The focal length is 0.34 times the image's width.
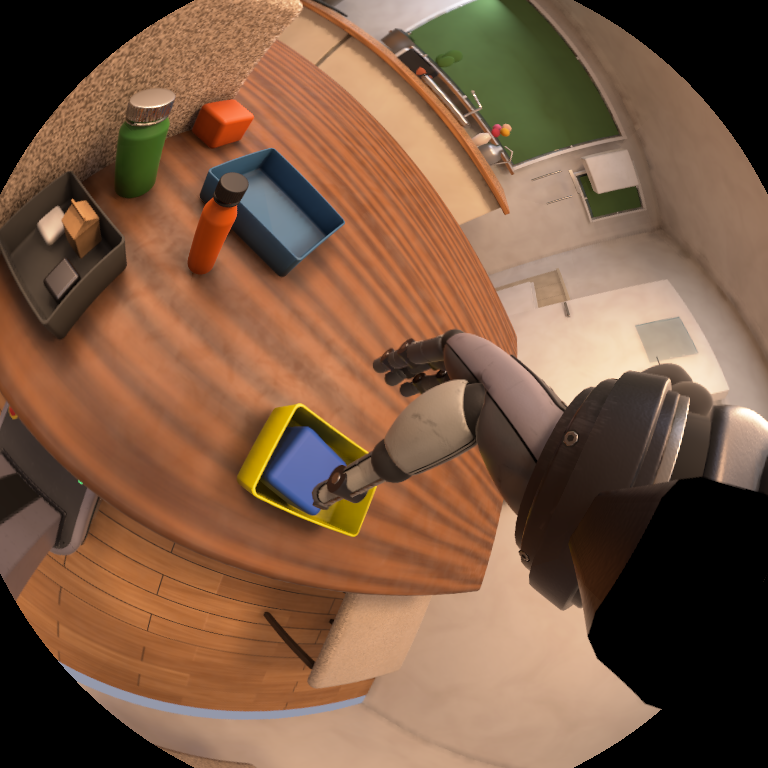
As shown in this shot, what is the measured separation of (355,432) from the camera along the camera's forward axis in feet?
1.187

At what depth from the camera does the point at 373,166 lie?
510mm

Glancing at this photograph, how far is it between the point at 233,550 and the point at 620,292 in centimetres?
292.7

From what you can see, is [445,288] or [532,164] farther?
[532,164]

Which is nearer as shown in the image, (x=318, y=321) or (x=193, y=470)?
(x=193, y=470)

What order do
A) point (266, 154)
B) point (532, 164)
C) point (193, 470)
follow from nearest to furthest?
point (193, 470), point (266, 154), point (532, 164)

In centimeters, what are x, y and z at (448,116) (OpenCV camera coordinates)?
(42.1, -174.7, 99.2)

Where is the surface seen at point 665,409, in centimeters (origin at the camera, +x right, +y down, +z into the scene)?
(5.5, 0.5, 2.8)

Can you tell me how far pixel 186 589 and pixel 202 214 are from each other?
117.2cm

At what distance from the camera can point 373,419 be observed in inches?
15.41

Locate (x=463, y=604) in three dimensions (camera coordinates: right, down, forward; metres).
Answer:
(0.514, 1.425, 1.181)

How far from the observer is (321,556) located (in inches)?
11.14

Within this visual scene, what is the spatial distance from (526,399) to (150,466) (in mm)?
290

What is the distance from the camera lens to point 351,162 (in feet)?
1.465

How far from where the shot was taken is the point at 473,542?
0.595 meters

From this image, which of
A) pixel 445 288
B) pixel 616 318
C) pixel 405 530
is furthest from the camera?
pixel 616 318

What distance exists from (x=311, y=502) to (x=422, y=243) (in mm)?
640

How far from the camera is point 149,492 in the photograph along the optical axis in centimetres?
15.8

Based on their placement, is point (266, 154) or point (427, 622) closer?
point (266, 154)

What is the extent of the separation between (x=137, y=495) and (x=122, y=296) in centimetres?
19.7

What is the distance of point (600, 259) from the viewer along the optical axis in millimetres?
2103

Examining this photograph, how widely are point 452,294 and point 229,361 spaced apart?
0.609m

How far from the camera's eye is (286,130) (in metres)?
0.315
